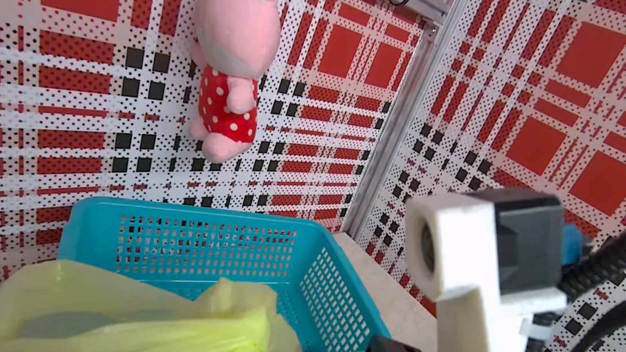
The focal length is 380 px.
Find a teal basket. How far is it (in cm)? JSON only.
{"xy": [175, 247], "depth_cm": 54.3}
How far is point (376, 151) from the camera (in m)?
0.827
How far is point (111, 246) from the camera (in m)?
0.499
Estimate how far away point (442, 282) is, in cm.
12.7
